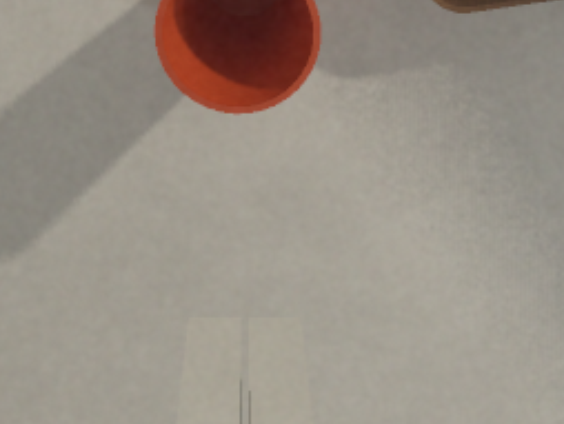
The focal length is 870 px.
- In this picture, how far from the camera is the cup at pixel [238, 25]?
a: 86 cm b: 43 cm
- b
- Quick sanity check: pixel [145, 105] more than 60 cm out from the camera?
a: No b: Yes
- a
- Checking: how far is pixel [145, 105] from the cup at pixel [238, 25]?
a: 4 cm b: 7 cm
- b
